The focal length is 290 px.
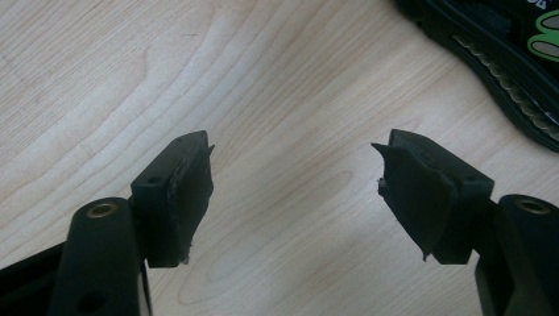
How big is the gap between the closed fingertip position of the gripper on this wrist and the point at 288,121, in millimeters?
61

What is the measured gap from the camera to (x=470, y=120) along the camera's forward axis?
0.163 meters

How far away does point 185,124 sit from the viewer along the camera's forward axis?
0.168m

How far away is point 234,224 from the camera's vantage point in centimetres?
16.6

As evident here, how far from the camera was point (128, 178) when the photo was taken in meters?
0.168

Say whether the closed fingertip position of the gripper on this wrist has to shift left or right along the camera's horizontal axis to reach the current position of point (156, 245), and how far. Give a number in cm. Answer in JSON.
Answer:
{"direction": "left", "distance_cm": 3.8}

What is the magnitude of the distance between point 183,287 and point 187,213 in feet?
0.344

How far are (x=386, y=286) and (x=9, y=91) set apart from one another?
0.823 ft

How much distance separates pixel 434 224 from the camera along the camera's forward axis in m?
0.079

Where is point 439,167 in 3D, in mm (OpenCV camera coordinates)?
(45, 3, 80)

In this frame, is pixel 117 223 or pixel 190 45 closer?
pixel 117 223

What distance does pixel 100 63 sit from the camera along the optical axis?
169 mm

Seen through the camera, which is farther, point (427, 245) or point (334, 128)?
point (334, 128)

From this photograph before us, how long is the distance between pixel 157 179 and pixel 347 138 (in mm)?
116

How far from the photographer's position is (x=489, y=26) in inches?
5.31

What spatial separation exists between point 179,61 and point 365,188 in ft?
0.432

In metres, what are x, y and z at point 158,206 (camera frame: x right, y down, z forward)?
(-0.031, 0.012, 0.073)

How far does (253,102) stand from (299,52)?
0.040 meters

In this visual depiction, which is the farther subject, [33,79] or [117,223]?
[33,79]

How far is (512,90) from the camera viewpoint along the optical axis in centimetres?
15.0

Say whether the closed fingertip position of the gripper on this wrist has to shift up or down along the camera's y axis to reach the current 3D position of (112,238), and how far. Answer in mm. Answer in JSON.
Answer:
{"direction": "down", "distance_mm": 22}

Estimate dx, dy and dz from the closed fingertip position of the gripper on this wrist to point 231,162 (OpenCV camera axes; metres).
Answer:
(-0.033, 0.007, 0.059)

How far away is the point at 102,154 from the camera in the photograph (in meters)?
0.169

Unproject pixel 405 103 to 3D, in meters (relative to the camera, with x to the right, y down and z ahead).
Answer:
(0.072, -0.032, 0.164)

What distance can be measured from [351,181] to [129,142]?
13.2 centimetres
